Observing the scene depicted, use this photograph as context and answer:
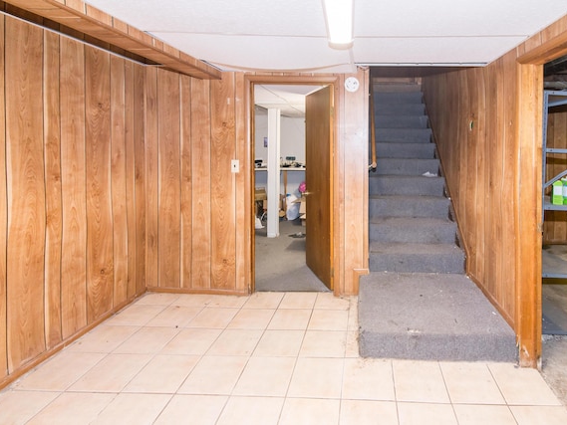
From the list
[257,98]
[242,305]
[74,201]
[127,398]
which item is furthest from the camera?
[257,98]

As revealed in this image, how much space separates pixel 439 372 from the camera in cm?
248

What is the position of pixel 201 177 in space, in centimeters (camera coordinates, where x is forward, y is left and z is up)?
(379, 72, 31)

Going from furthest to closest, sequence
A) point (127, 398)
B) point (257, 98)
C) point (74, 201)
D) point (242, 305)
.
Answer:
point (257, 98) > point (242, 305) > point (74, 201) > point (127, 398)

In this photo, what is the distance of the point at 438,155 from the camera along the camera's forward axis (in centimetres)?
493

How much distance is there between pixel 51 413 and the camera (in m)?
2.05

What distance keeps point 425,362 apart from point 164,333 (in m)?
1.74

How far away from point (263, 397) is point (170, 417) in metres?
0.47

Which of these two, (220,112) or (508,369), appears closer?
(508,369)

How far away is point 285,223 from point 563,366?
5.58 m

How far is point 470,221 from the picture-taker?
3.59 m

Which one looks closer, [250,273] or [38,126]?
[38,126]

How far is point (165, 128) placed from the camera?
12.4ft

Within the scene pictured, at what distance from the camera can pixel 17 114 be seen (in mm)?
2298

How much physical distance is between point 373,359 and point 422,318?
445 millimetres

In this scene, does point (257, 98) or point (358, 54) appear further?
point (257, 98)

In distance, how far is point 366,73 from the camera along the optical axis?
12.0ft

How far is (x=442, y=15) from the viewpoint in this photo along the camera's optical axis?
2123mm

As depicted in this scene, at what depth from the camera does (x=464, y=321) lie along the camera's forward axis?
9.01 feet

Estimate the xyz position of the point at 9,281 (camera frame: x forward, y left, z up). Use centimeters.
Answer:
(228, 147, -37)

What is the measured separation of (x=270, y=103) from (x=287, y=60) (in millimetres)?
2729

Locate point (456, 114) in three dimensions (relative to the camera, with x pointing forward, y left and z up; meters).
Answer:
(3.99, -1.60, 0.90)

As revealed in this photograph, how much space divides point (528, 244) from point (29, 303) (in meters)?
2.87
